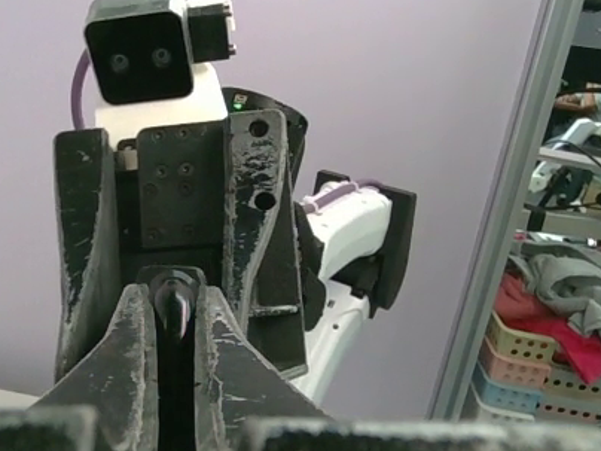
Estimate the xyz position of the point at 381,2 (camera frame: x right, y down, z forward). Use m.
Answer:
(0.085, -0.244, 0.720)

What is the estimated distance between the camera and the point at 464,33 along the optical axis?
735 mm

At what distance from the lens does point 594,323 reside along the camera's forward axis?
0.78m

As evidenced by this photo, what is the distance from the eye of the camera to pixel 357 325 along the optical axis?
23.94 inches

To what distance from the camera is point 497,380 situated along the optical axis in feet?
2.71

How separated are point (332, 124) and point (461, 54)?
157 mm

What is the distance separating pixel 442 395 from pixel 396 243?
1.145 feet

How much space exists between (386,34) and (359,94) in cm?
7.0

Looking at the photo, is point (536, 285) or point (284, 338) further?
point (536, 285)

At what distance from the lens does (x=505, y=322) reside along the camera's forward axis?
83.3cm

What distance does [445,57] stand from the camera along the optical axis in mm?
743

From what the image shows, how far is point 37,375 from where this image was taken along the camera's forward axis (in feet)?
2.79

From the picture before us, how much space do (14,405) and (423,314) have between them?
536mm

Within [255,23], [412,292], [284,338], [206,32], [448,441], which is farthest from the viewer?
[412,292]

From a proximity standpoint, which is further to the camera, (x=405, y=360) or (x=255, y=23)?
(x=405, y=360)

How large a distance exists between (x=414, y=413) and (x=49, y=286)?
51.5 centimetres

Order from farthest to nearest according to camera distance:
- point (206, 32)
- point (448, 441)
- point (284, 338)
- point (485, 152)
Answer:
point (485, 152), point (206, 32), point (284, 338), point (448, 441)

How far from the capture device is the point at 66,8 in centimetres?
70.6

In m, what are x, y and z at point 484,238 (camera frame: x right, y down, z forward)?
(0.211, 0.016, 0.801)

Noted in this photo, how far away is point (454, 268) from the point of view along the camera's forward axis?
0.82 meters

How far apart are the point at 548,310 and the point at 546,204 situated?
171 millimetres

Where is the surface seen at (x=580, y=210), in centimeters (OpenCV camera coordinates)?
(37.1, -2.0, 93.8)
